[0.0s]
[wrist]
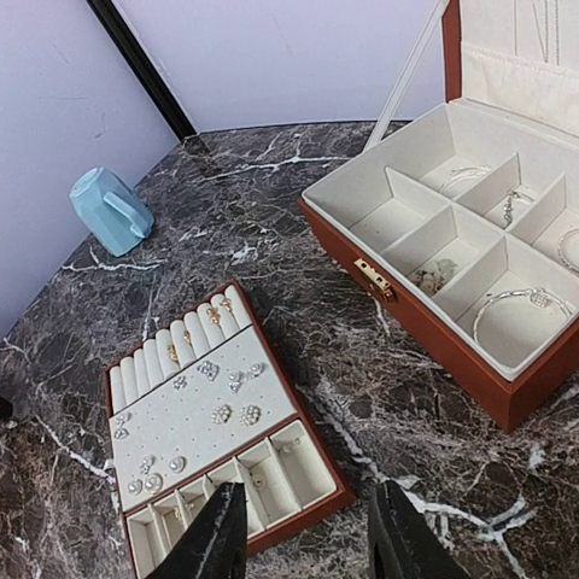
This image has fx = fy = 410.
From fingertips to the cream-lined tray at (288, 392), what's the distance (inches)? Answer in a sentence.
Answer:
Distance is 6.6 inches.
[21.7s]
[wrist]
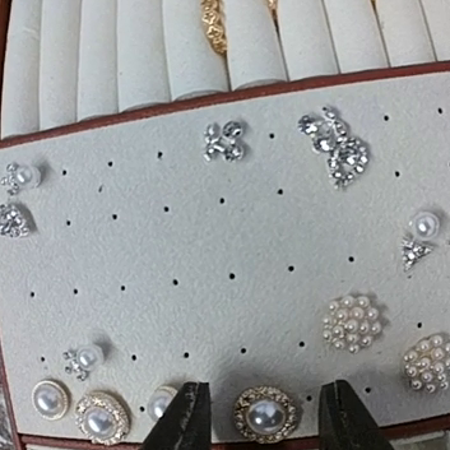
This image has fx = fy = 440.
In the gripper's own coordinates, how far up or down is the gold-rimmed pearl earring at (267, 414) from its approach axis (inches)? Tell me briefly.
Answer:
Roughly 0.2 inches down.
